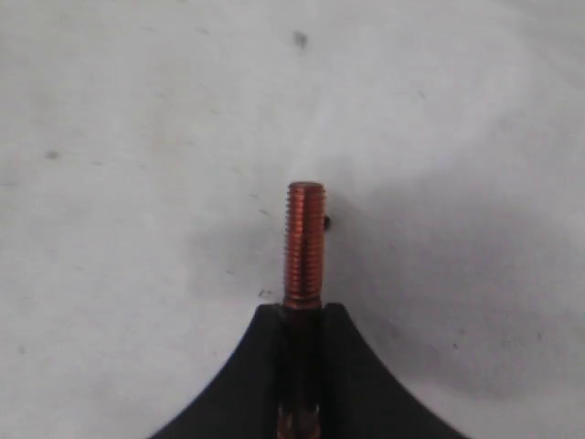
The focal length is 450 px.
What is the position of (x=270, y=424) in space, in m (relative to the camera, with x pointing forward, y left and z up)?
(0.064, 0.004, -0.032)

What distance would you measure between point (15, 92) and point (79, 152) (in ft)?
0.073

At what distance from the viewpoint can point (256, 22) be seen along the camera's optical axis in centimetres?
11.1

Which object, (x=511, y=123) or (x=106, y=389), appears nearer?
(x=511, y=123)

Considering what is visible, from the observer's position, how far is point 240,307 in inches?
5.31

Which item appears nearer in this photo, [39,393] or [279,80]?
[279,80]

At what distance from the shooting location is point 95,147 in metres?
0.124

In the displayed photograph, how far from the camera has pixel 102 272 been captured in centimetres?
13.6

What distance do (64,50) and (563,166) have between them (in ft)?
0.432

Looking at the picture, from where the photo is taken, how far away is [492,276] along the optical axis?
0.125m

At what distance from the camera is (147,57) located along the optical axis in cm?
11.6

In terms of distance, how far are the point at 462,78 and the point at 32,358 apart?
156 millimetres

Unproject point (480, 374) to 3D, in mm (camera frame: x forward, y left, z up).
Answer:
(134, -54, -52)

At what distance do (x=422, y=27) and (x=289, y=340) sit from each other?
8.0 cm

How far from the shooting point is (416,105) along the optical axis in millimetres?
113

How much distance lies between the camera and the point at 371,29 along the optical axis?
0.109 metres

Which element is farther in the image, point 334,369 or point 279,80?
point 279,80

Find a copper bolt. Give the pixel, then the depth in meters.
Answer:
[303,238], 0.100 meters
